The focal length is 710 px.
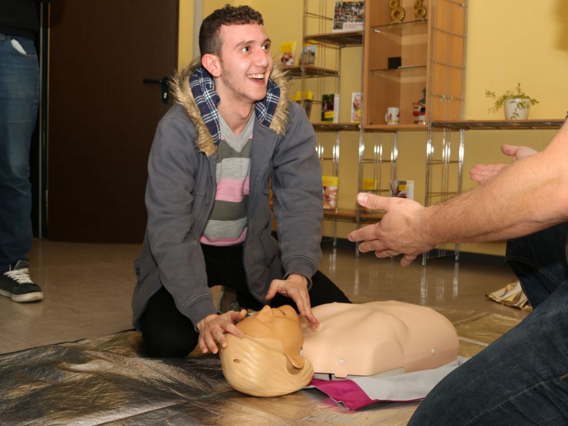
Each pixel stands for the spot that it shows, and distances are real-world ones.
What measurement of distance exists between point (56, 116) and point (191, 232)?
3.31 m

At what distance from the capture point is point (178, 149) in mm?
2135

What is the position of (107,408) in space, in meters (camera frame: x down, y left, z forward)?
(0.49, 0.44, 1.77)

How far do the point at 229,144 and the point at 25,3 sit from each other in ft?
4.75

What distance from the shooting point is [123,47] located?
500 centimetres

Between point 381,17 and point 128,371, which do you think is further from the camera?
point 381,17

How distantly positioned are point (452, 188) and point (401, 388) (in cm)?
323

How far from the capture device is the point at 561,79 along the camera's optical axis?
443cm

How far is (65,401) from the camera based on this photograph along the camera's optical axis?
5.92ft

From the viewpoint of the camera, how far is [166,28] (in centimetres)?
502

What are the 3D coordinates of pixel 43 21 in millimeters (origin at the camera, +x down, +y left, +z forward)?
(-1406, 1767, 5163)

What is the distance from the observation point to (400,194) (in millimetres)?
4971

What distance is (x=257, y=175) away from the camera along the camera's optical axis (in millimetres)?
2287

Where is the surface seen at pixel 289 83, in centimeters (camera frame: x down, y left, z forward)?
(-43, -2, 237)

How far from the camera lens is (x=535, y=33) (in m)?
4.53

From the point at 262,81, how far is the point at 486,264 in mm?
2903

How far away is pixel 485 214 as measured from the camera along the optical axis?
110 centimetres

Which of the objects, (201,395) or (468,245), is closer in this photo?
(201,395)

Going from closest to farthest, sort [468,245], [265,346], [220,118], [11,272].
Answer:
[265,346] → [220,118] → [11,272] → [468,245]

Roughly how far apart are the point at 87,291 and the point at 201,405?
1.69 m

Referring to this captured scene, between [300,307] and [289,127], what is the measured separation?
0.63 m

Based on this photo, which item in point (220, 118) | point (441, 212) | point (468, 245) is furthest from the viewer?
point (468, 245)

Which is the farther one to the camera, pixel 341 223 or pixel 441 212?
pixel 341 223
